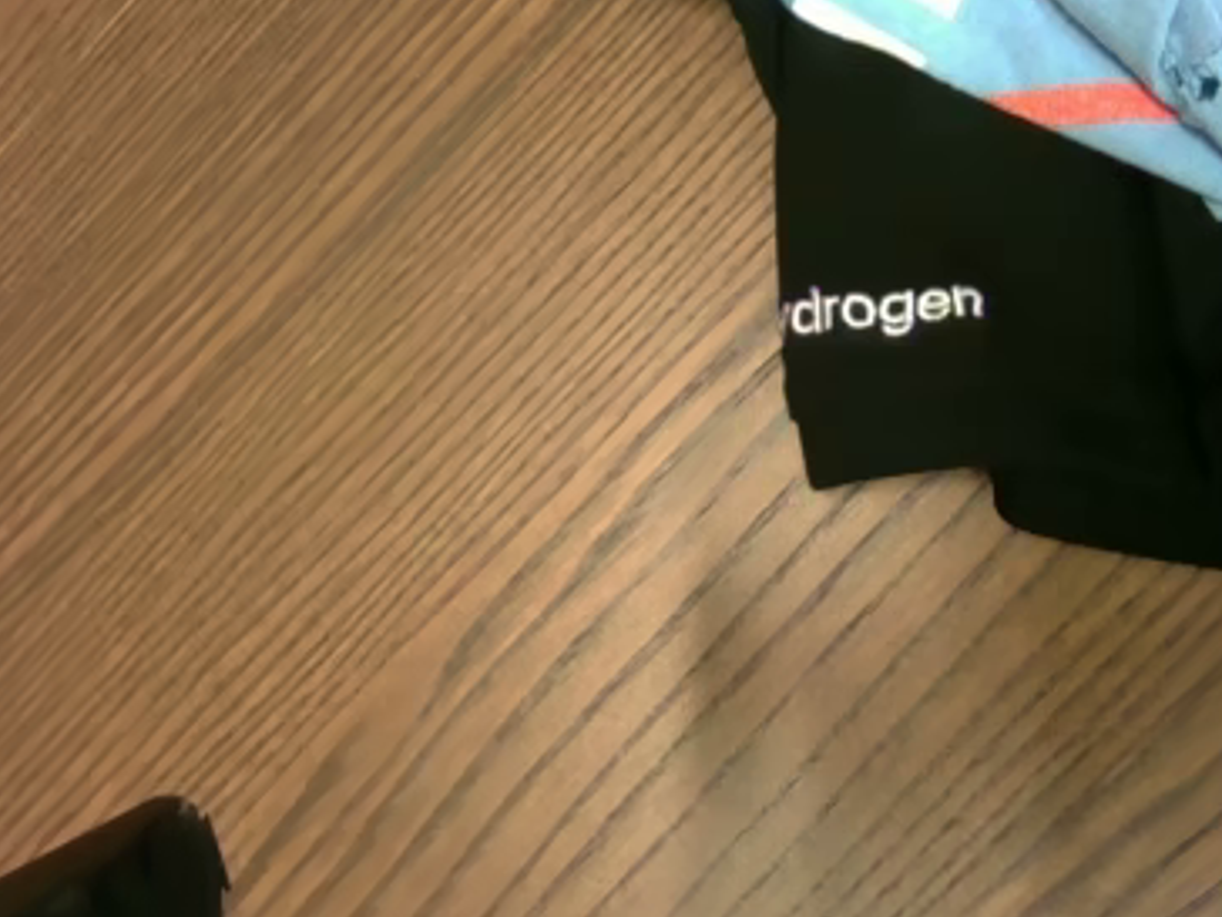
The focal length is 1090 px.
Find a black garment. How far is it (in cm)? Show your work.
Position in the image: (1156, 364)
Edge pixels: (996, 497), (1148, 174)
Apparent size = √((1148 − 996)² + (497 − 174)²) = 357 px
Physical size ≈ 7.0 cm
Distance from the camera = focal length × physical size ÷ apparent size = 1090 × 7.0 ÷ 357 = 21.4 cm
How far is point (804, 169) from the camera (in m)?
0.227
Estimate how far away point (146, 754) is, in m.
0.260
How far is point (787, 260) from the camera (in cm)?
22.6
